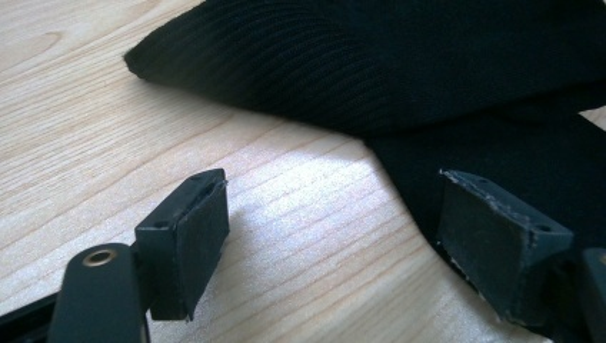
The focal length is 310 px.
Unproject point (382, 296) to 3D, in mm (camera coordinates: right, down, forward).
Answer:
(24, 38, 94)

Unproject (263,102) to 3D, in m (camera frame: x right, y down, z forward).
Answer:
(-0.016, -0.028, 0.123)

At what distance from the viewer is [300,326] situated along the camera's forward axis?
0.296 feet

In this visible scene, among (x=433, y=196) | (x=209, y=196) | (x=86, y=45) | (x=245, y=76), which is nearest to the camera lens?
(x=209, y=196)

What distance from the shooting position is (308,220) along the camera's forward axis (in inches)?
4.18

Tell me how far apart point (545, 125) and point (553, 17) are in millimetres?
59

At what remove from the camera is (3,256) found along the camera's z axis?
0.100 metres

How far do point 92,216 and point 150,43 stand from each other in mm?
65

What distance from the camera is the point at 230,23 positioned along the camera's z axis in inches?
4.56

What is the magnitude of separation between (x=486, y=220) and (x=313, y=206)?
2.12 inches

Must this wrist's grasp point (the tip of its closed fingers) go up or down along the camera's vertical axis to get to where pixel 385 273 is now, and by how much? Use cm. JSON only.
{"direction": "down", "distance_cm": 2.5}

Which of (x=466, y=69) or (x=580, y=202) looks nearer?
(x=580, y=202)

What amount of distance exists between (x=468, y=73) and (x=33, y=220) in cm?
17.1

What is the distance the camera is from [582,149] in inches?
4.20

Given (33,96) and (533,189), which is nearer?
(533,189)

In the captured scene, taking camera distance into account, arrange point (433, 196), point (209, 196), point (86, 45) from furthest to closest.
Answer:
point (86, 45)
point (433, 196)
point (209, 196)

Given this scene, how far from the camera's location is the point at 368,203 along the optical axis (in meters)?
0.109

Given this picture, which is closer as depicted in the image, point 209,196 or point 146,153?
point 209,196

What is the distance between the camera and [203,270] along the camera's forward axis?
0.075 metres

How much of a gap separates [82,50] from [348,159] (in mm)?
138

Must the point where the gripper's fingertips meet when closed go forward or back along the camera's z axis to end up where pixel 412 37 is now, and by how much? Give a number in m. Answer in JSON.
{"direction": "forward", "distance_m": 0.025}

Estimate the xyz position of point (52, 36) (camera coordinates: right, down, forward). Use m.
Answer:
(-0.125, -0.067, 0.153)

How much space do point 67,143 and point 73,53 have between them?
5.5cm

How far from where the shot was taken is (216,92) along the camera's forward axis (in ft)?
0.409

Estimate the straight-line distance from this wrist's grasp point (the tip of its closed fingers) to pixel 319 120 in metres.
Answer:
0.030

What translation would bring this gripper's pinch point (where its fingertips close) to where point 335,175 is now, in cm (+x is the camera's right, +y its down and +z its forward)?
(0.2, -0.6, 0.2)

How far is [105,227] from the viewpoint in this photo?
105 mm
